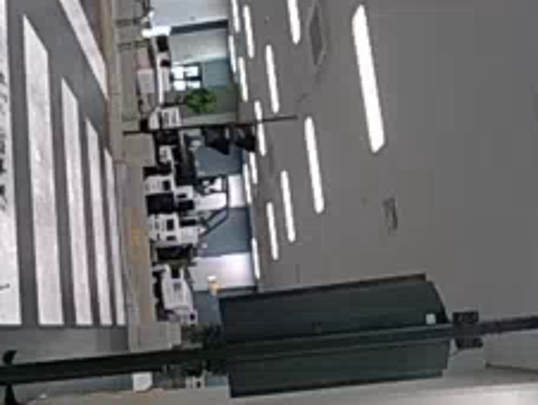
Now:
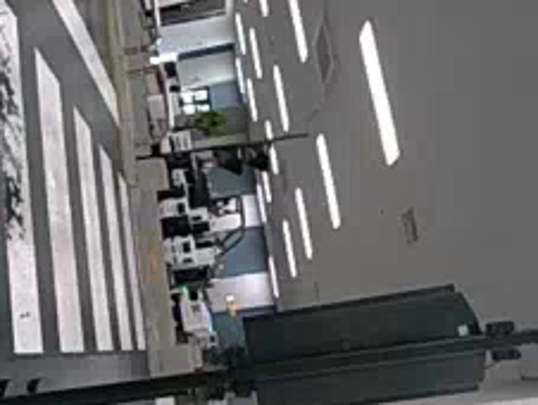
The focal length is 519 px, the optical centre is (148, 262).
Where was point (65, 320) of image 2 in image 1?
[45, 293]
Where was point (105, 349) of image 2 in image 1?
[85, 323]
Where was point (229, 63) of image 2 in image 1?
[222, 40]
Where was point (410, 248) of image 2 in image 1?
[390, 236]
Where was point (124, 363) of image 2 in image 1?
[103, 337]
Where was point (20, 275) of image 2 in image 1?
[0, 246]
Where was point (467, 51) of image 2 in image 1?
[456, 42]
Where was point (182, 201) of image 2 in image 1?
[168, 178]
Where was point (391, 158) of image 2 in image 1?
[376, 146]
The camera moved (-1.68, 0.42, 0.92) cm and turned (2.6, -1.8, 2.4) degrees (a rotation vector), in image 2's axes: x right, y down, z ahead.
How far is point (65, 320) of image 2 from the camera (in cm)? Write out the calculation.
Same point in image 1: (45, 293)
Lens distortion: small
With the camera's turn undone = (45, 293) rotated by (-2.6, 1.8, -2.4) degrees = (63, 320)
Disparity in x = 63 - 65 = -2 px, too small to triangulate
Estimated depth: about 361.0 cm
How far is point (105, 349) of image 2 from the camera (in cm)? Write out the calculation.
Same point in image 1: (85, 323)
Lens distortion: small
With the camera's turn undone = (85, 323) rotated by (-2.6, 1.8, -2.4) degrees = (104, 349)
Disparity in x = 104 - 105 = -1 px, too small to triangulate
Estimated depth: about 461.1 cm
